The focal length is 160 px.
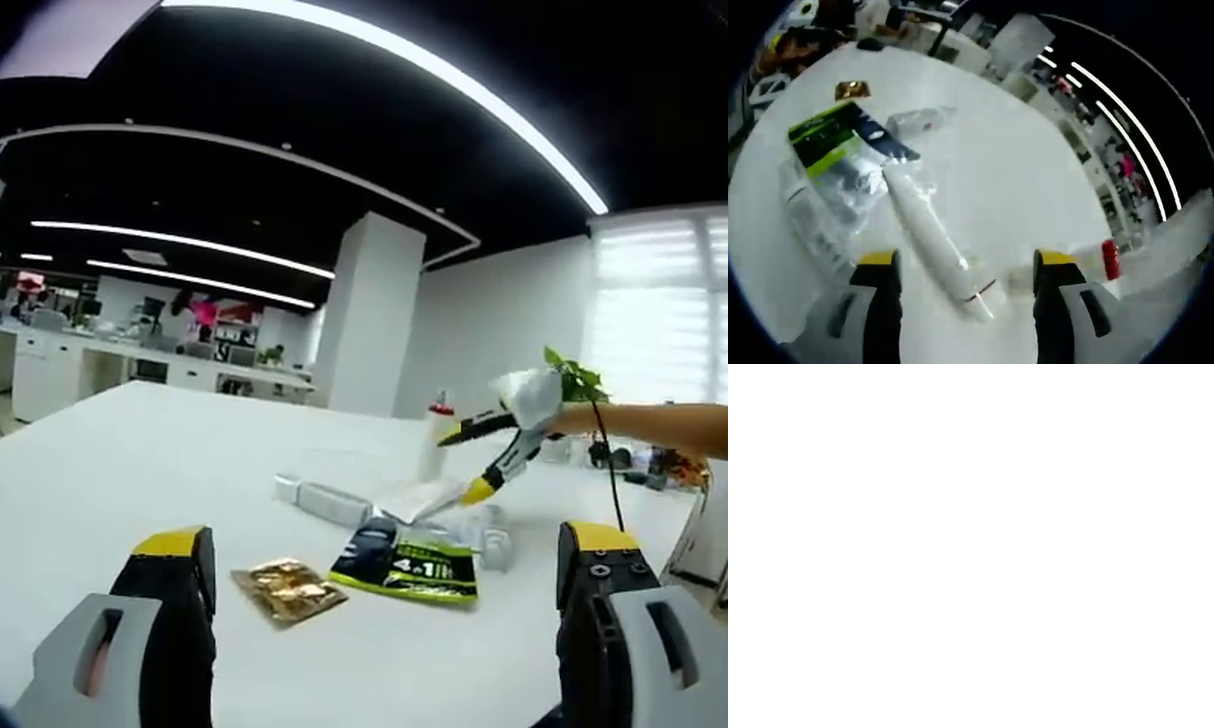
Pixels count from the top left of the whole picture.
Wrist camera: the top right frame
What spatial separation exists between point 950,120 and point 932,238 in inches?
8.68

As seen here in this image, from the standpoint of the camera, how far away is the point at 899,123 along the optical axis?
0.579ft

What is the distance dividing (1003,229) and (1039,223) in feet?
0.313

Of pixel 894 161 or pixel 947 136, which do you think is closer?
pixel 894 161

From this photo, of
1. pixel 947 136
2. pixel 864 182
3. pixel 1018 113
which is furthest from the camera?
pixel 1018 113

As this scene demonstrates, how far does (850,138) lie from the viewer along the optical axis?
0.490 ft

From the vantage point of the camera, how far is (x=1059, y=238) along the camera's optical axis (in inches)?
11.30

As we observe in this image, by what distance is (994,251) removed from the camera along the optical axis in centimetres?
20.1

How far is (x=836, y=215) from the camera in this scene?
108 mm

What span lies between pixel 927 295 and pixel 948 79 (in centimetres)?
50.0

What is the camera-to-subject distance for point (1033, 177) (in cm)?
34.5

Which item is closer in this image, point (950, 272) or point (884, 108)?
point (950, 272)

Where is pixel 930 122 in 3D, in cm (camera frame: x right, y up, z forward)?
(-5.7, 8.9, 21.9)

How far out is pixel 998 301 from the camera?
163mm

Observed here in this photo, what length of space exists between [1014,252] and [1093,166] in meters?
2.263

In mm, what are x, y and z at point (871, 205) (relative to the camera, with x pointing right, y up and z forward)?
(-97, -22, 138)

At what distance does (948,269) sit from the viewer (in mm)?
155
